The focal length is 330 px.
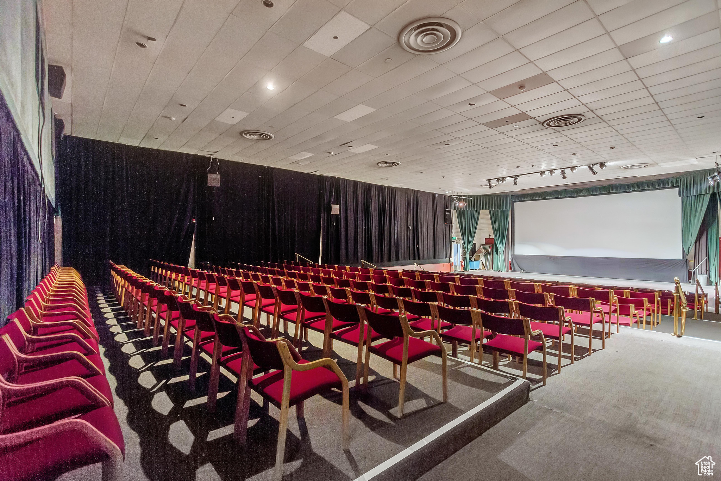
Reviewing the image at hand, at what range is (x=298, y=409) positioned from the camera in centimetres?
222

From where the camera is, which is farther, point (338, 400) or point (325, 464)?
point (338, 400)

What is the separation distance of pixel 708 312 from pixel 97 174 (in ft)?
46.4

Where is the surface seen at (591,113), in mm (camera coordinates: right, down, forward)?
(4100, -2238, 5793)

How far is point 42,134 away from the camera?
4.62m

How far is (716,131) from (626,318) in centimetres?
436

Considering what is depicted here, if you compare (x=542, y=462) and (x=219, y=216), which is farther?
(x=219, y=216)

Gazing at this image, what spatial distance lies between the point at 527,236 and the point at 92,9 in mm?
16763

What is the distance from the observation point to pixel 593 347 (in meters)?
4.21

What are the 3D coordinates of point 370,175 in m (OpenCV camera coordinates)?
(0.36, -2.33, 11.71)

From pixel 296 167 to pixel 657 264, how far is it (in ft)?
44.0

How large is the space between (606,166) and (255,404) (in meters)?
11.4

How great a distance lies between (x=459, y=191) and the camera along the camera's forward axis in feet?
52.0

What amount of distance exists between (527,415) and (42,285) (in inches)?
200

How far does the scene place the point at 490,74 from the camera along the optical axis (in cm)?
449

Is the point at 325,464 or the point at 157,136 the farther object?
the point at 157,136

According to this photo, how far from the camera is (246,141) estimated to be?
25.3 ft

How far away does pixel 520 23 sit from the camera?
3443mm

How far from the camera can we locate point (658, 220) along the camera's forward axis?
11914mm

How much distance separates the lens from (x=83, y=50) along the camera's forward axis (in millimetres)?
3975

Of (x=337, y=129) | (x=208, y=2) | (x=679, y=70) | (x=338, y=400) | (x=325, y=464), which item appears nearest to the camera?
(x=325, y=464)

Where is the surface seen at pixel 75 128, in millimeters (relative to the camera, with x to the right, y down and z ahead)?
(-6052, -2367, 6938)

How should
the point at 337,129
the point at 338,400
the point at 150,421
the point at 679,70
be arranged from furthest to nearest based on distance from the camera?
the point at 337,129, the point at 679,70, the point at 338,400, the point at 150,421
